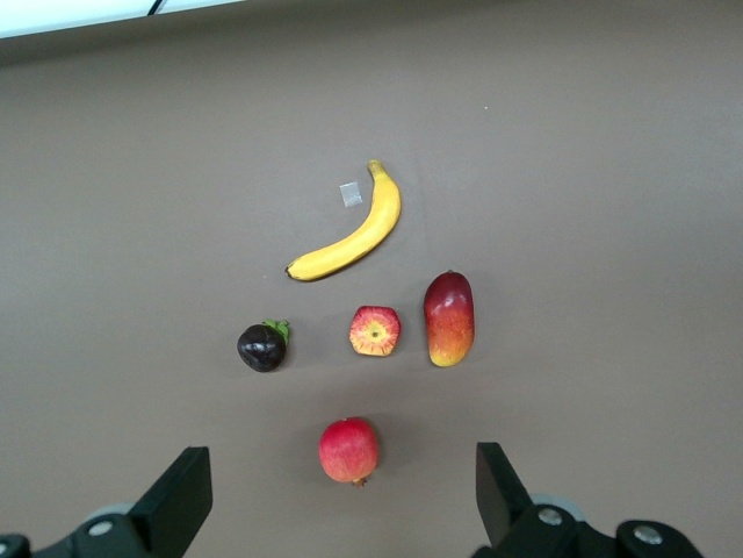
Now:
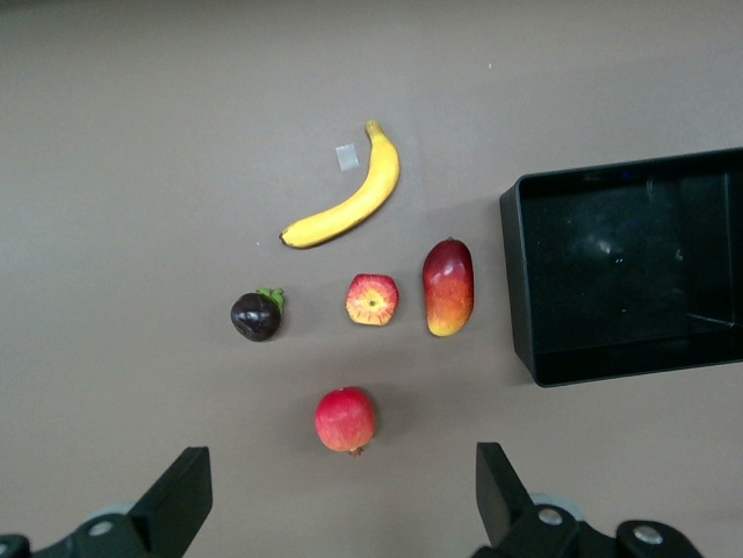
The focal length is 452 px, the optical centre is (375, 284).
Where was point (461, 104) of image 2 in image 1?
[459, 143]
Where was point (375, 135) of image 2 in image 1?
[377, 173]
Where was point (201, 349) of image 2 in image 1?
[208, 379]
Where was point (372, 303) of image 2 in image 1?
[374, 335]
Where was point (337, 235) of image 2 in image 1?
[341, 268]
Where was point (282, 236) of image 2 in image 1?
[288, 270]
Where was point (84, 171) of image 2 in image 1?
[100, 208]
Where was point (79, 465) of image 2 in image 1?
[84, 496]
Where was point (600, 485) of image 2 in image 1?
[606, 518]
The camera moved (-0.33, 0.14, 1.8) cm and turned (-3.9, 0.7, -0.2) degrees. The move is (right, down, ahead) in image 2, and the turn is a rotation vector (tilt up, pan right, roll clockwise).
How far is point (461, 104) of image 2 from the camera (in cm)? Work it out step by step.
Same point in image 1: (459, 143)
Lens distortion: small
With the camera's turn undone = (459, 143) rotated by (3.9, -0.7, 0.2) degrees = (456, 109)
Shift in x = 456 − 461 = -5 px, too small to triangulate
Estimated depth ≈ 57.2 cm
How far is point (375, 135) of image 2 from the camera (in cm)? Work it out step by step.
Same point in image 1: (377, 173)
Lens distortion: small
With the camera's turn undone = (377, 173) rotated by (3.9, -0.7, 0.2) degrees = (372, 140)
Shift in y = 140 − 135 = 5 px, too small to triangulate
Estimated depth ≈ 55.7 cm
